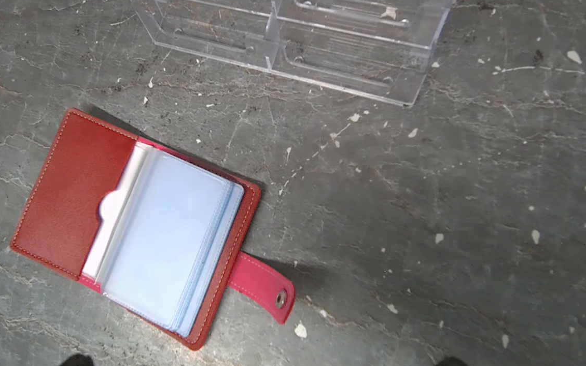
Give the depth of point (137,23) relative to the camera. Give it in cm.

About 26.9 centimeters.

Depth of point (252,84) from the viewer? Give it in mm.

247 millimeters, roughly.

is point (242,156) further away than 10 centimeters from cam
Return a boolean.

true

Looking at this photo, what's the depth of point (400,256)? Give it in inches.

It's 8.5 inches away.

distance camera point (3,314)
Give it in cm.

24.3 centimeters, roughly.

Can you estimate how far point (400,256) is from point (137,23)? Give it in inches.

10.0 inches

